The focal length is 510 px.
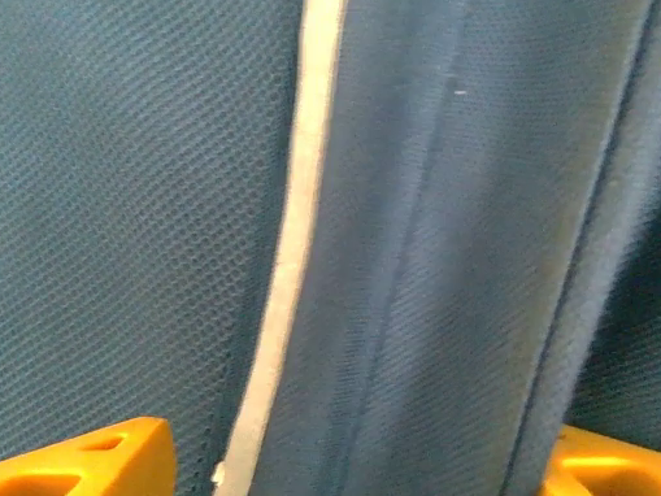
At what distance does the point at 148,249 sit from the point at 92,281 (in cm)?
1.8

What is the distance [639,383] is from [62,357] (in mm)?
122

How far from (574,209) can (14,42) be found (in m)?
0.133

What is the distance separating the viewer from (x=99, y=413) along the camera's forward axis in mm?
120

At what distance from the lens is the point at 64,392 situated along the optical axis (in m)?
0.123

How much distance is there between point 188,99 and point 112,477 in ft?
0.252

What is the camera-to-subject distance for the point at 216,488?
0.360 ft

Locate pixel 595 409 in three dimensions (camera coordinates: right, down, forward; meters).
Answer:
(0.043, 0.026, 0.082)

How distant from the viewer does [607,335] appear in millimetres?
80

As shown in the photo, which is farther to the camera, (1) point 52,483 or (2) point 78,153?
(2) point 78,153

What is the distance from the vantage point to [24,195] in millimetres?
125

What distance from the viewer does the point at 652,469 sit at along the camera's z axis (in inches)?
2.71

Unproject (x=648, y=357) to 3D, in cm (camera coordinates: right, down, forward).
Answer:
(4.8, 1.6, 7.7)

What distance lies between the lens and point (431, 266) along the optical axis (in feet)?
0.303

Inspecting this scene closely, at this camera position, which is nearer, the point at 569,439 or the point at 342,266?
the point at 569,439

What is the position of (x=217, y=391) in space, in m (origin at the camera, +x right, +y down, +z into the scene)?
(-0.025, 0.031, 0.110)

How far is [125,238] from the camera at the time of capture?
0.381ft

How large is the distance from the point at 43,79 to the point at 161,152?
4.0cm

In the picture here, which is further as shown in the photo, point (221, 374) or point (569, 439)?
point (221, 374)

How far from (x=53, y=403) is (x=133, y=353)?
0.093ft

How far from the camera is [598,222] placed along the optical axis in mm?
61
